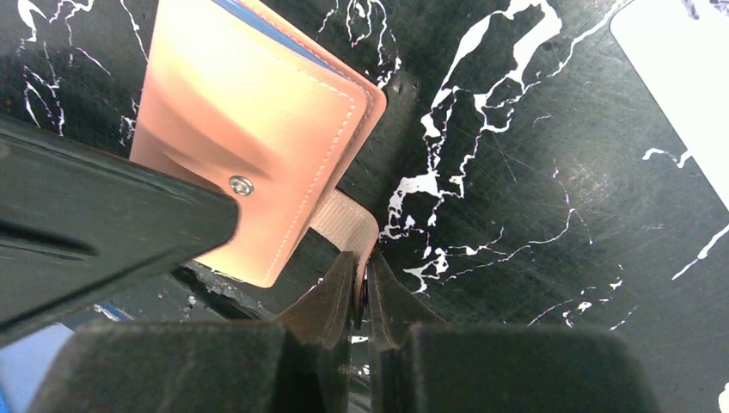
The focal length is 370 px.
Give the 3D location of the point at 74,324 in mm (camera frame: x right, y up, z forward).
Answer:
(-214, -84, 271)

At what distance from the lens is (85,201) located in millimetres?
85

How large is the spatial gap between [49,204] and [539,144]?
12.8 cm

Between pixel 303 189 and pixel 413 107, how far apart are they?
46mm

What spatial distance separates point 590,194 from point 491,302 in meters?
0.055

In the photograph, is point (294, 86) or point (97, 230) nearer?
point (97, 230)

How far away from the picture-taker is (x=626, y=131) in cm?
10.2

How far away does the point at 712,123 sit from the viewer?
0.313ft

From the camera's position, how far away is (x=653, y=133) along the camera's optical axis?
101 millimetres

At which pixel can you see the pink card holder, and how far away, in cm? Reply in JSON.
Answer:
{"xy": [249, 111], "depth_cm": 11.5}

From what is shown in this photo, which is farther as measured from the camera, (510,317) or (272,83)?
(510,317)

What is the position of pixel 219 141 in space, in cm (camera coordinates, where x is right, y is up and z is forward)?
(-4.8, 2.3, 12.3)

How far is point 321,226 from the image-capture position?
150 mm

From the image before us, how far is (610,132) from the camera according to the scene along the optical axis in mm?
104

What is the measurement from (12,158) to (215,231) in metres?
0.044

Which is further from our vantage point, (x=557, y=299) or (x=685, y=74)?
(x=557, y=299)

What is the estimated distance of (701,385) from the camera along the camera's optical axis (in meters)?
0.133

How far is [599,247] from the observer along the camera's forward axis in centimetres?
12.1
